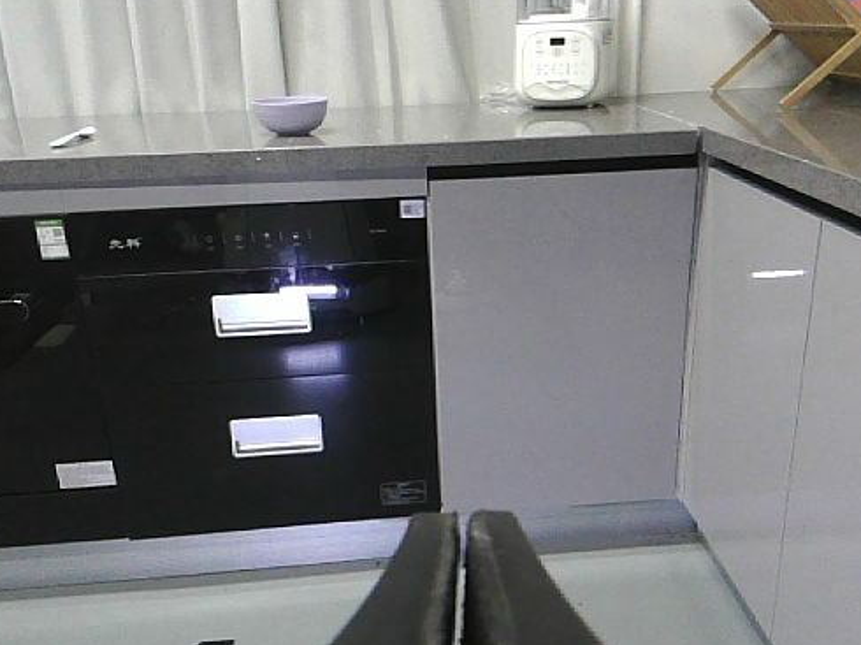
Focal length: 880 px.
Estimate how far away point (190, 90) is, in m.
1.975
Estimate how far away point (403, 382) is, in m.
1.585
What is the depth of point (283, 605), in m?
1.630
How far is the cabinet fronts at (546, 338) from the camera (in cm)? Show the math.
True size ≈ 45.0 cm
Edges: (434, 338), (684, 338)
Apparent size = 684 - 434 = 250 px
Distance = focal length · true size / apparent size = 880 · 45.0 / 250 = 158.4 cm
